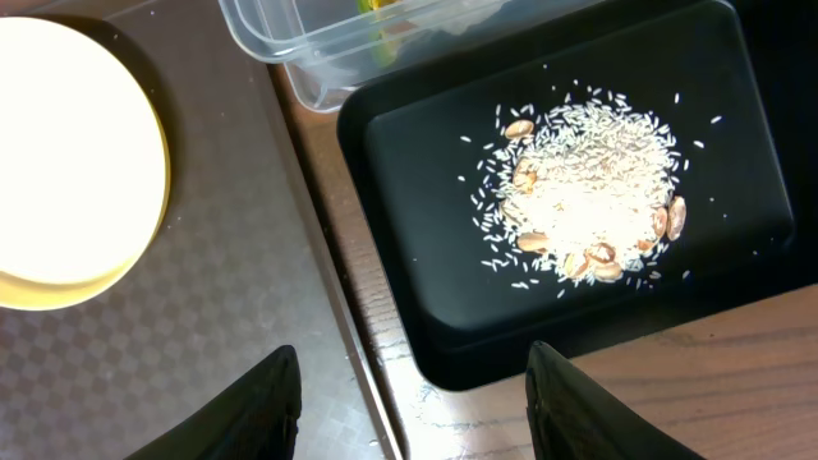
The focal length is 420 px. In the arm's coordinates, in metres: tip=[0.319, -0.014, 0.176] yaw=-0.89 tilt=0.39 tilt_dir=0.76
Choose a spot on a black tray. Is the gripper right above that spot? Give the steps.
Black tray: pixel (422, 318)
Spot straight below the gripper: (415, 270)
Error right in the image ≈ 0.004 m
Error up in the image ≈ -0.033 m
Image right, in the arm's axes = (cos(yaw), sin(yaw)) = (cos(-0.89), sin(-0.89)) = (0.629, -0.777)
Image up, in the arm's axes = (-sin(yaw), cos(yaw)) = (0.777, 0.629)
Move = error right · image right + error up · image up = 0.004 · (0.629, -0.777) + (-0.033) · (0.777, 0.629) = (-0.023, -0.024) m
Goal = tip + move = (0.319, -0.014) + (-0.023, -0.024) = (0.296, -0.038) m
Length of the move = √((-0.023)² + (-0.024)²) = 0.033 m
Lined up (within 0.02 m)? 0.033 ≥ 0.02, so no
